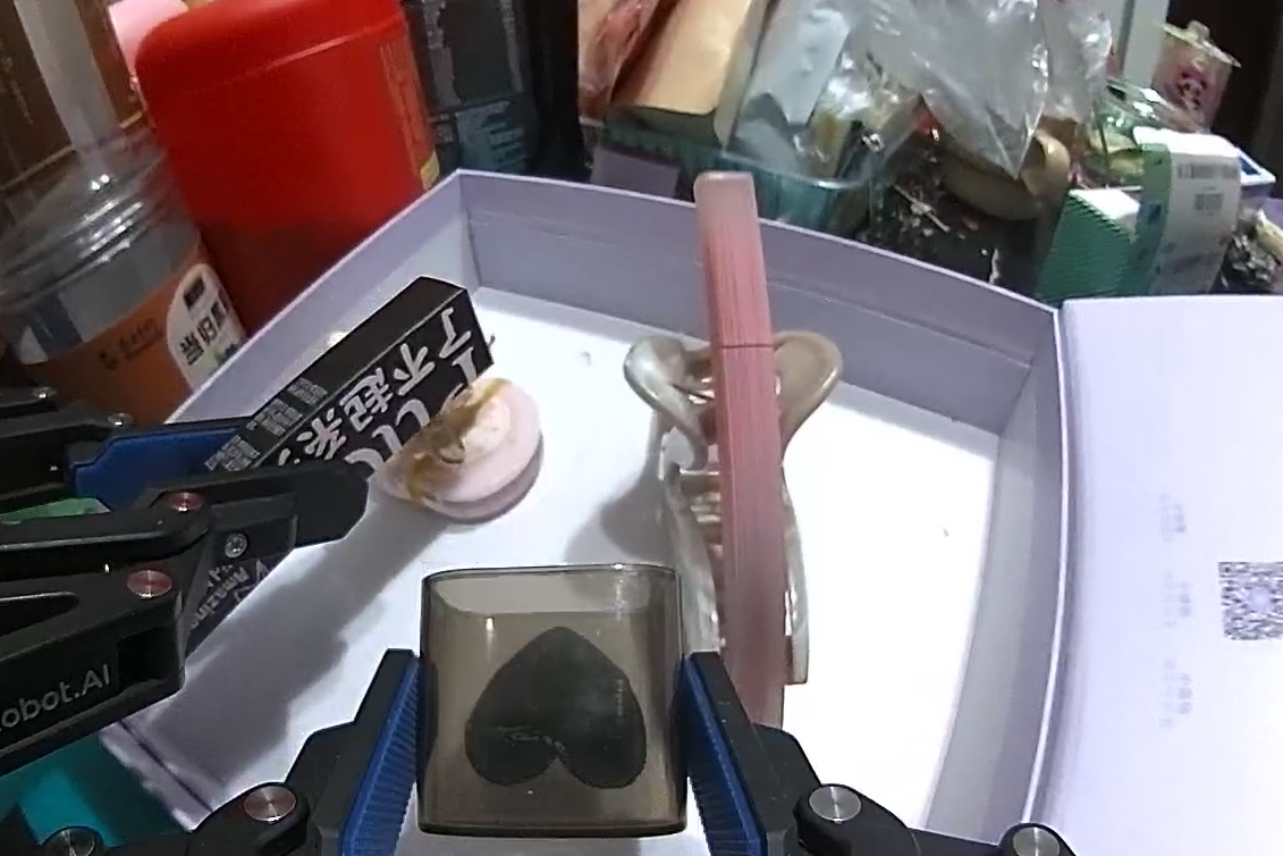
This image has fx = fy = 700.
- How far are the pink tube at <739, 413> and the smoky translucent case at <551, 697> from each other in cm? Format: JSON
- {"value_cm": 7.5}
- What's the z-distance of the smoky translucent case at <551, 697> from the camera in cm? Format: JSON
- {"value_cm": 10.1}
- Let's figure out how wide the smoky translucent case at <551, 697> is. (Unit: cm) Format: JSON
- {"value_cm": 3.9}
- The pink tube at <739, 413> — depth in cm? Format: JSON
- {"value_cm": 14.4}
